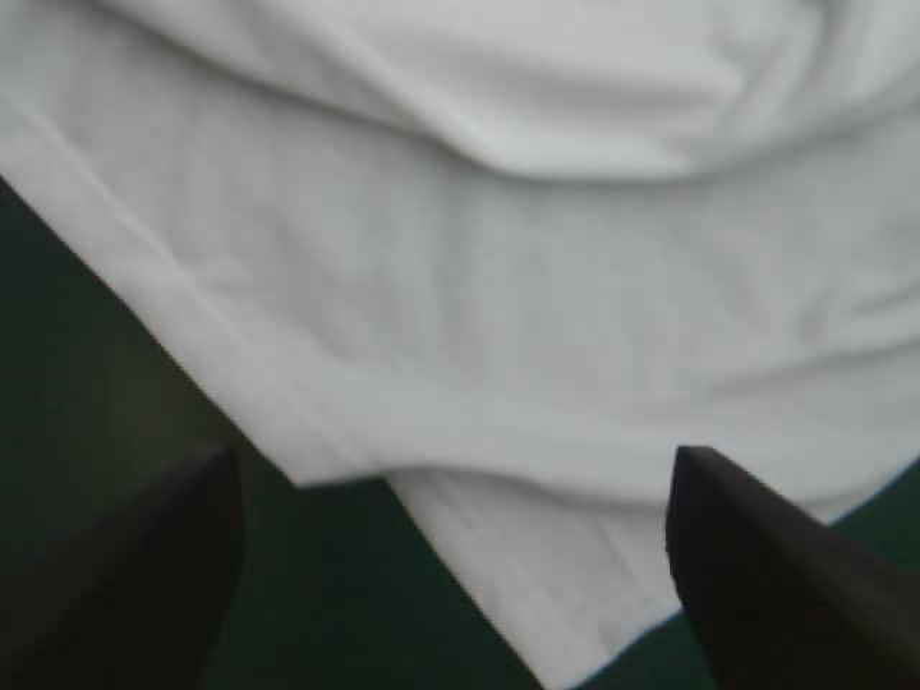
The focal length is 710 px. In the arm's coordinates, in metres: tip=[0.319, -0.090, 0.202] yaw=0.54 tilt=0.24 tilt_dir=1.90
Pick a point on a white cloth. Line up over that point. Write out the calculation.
White cloth: pixel (506, 344)
Spot straight below the gripper: (440, 355)
Error right in the image ≈ 0.023 m
Error up in the image ≈ 0.003 m
Image right, in the arm's axes = (cos(yaw), sin(yaw)) = (cos(0.54), sin(0.54)) = (0.858, 0.514)
Image up, in the arm's axes = (-sin(yaw), cos(yaw)) = (-0.514, 0.858)
Move = error right * image right + error up * image up = 0.023 * (0.858, 0.514) + 0.003 * (-0.514, 0.858) = (0.018, 0.014) m
Goal = tip + move = (0.319, -0.090) + (0.018, 0.014) = (0.337, -0.076) m
Length of the move = sqrt(0.018^2 + 0.014^2) = 0.023 m
Already lined up (within 0.02 m)? 0.023 >= 0.02, so no
